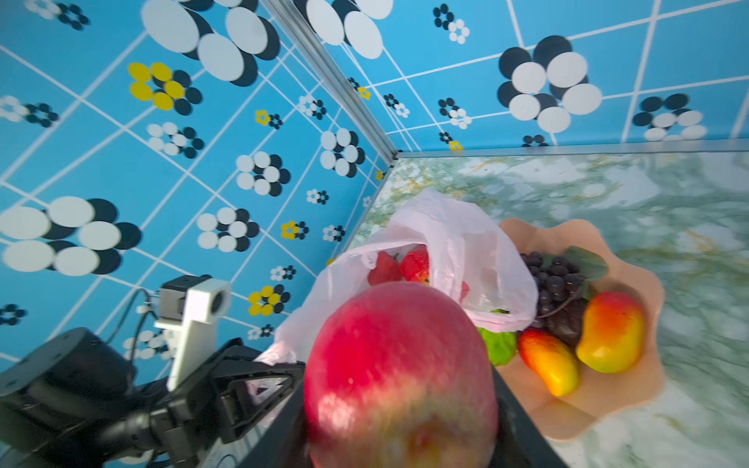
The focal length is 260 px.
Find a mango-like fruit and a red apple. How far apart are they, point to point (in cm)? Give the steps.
Mango-like fruit: at (609, 346), depth: about 26.0 cm
Red apple: at (402, 400), depth: about 6.3 cm
Difference in the image plane: about 22.3 cm
Depth difference = 26.0 - 6.3 = 19.7 cm
Distance = sqrt(difference in the image plane^2 + depth difference^2) = sqrt(22.3^2 + 19.7^2) = 29.8 cm
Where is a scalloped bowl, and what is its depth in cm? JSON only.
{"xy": [607, 394], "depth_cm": 26.4}
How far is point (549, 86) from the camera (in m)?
0.448
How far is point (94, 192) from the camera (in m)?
0.441
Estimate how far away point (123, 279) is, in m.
0.480
